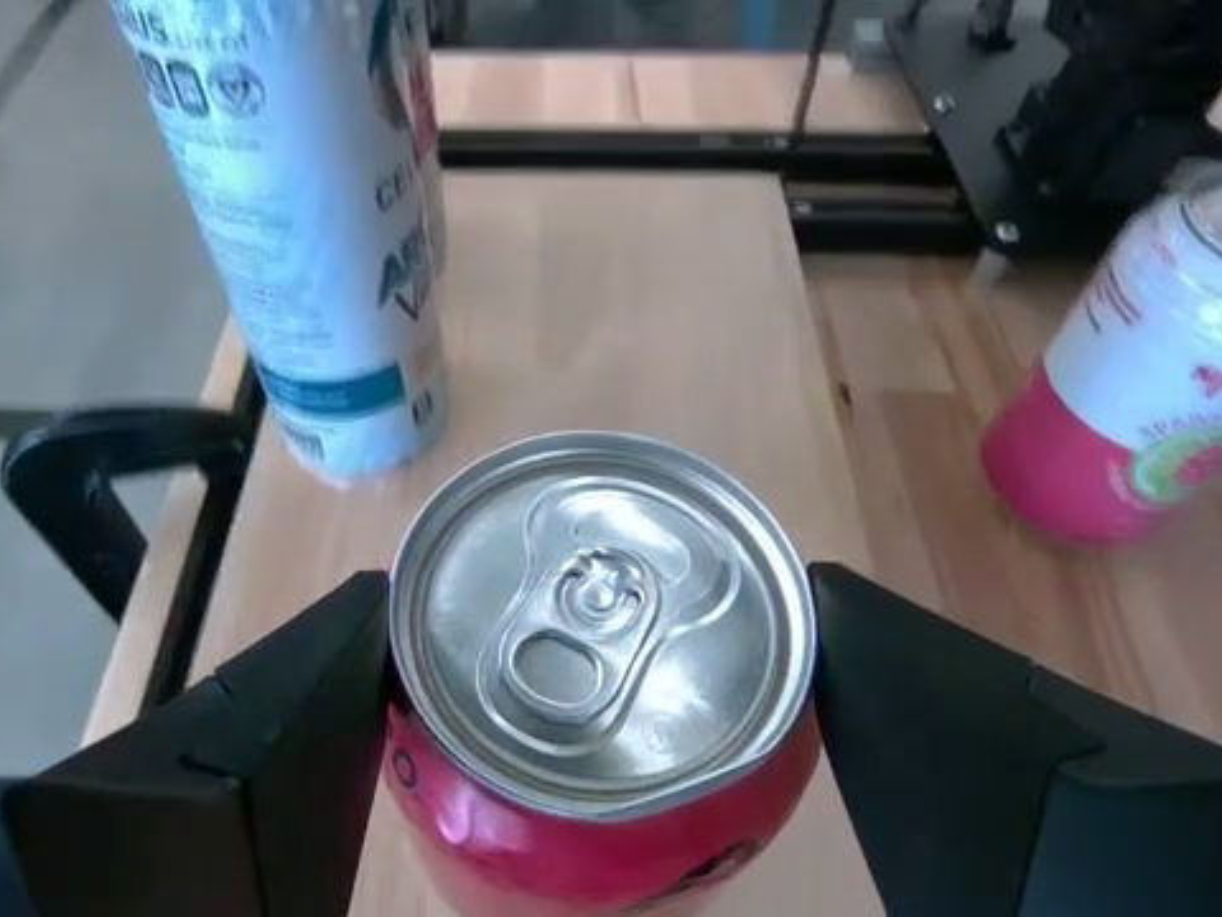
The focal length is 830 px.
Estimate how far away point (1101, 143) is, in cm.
36.2
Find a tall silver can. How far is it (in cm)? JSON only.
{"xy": [276, 75], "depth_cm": 16.3}
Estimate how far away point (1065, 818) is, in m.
0.060
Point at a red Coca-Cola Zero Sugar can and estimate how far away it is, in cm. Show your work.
Location: (604, 742)
Endpoints: (398, 675), (810, 675)
Apparent size = 810 - 398 = 412 px
Physical size: about 4.8 cm
Depth = focal length * physical size / apparent size = 830 * 4.8 / 412 = 9.7 cm
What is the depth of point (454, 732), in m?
0.094
